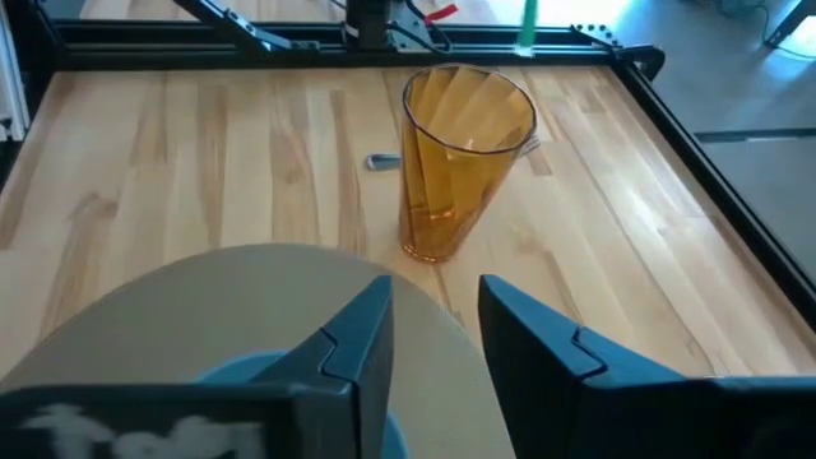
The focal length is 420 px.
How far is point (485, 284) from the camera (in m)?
0.102
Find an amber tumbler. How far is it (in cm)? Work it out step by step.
Location: (468, 114)
Edges: (465, 236), (470, 66)
Span in pixels = √((470 − 465)² + (236 − 66)²) = 170 px
Physical span ≈ 13.0 cm
Depth = focal length × physical span / span in pixels = 420 × 13.0 / 170 = 32.1 cm
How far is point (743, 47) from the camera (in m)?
2.488
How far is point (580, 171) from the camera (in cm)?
48.1
